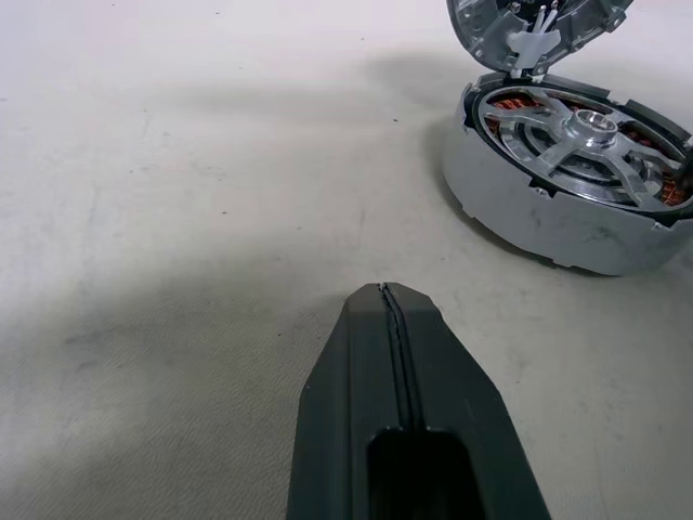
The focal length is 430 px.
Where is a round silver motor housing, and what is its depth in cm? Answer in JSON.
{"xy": [604, 238], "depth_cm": 12.2}
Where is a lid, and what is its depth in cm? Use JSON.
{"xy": [515, 37], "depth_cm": 14.6}
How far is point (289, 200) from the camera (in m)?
0.13
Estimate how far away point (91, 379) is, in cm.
9.5
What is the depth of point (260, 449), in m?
0.09
